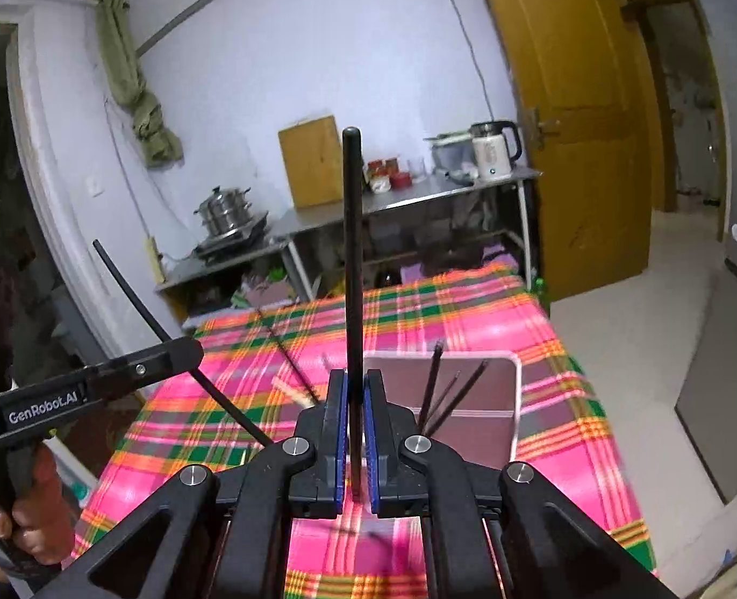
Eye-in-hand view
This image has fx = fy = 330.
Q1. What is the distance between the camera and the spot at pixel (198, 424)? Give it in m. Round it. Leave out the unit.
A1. 0.46

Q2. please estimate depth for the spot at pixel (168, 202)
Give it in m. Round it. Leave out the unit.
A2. 1.56

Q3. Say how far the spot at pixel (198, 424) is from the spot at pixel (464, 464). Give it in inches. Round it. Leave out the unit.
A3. 20

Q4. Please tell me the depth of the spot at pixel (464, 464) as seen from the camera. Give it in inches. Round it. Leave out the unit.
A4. 3

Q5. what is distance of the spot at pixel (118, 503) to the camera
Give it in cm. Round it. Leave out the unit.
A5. 33

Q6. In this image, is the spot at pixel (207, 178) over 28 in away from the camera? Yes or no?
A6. Yes.

